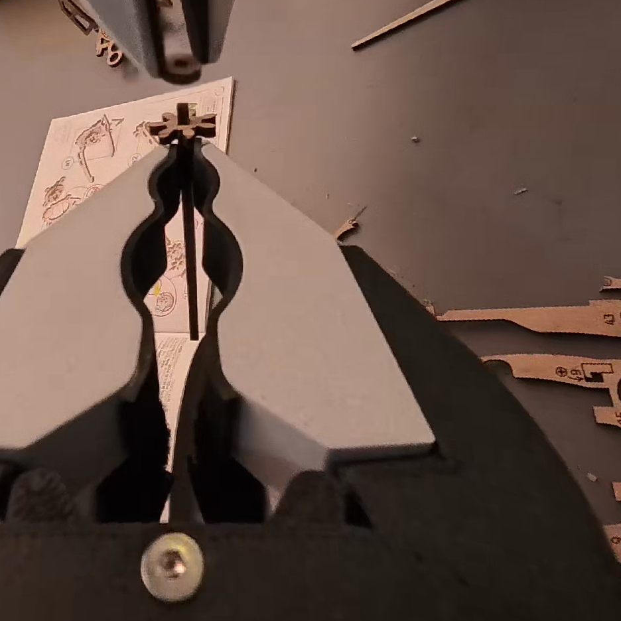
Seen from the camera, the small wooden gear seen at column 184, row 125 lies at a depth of 5 inches.
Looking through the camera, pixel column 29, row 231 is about 12 inches away.
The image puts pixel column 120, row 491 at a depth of 9 inches.
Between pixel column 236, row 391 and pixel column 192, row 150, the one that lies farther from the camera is pixel column 192, row 150.
